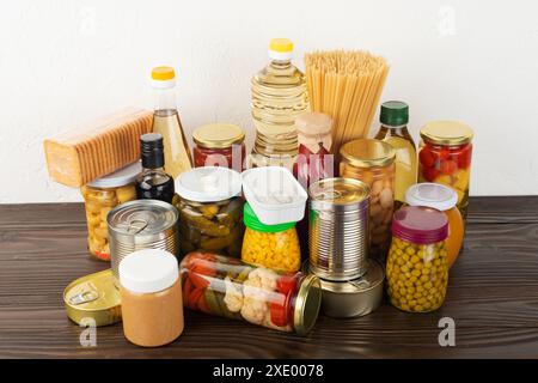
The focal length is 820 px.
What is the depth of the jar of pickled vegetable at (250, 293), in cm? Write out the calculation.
Edge pixels: (180, 274), (320, 305)
Physical size ≈ 18.4 cm
Size in pixels = √((320 - 180)² + (305 - 274)²) = 143 px
Distance from the camera = focal length × physical size / size in pixels = 820 × 18.4 / 143 = 105.5 cm
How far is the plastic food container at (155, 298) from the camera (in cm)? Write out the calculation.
Edge pixels: (147, 248), (154, 346)
Physical size ≈ 12.0 cm
Size in pixels = √((154 - 147)² + (346 - 248)²) = 98 px
Distance from the camera = focal length × physical size / size in pixels = 820 × 12.0 / 98 = 100.4 cm
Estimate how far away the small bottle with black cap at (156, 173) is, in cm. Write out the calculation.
Edge pixels: (158, 133), (151, 199)
Physical size ≈ 9.5 cm
Size in pixels = √((158 - 151)² + (199 - 133)²) = 66 px
Distance from the camera = focal length × physical size / size in pixels = 820 × 9.5 / 66 = 118.0 cm
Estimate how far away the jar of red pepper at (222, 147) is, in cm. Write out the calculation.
Edge pixels: (192, 148), (245, 148)
Physical size ≈ 7.9 cm
Size in pixels = 245 - 192 = 53 px
Distance from the camera = focal length × physical size / size in pixels = 820 × 7.9 / 53 = 122.2 cm
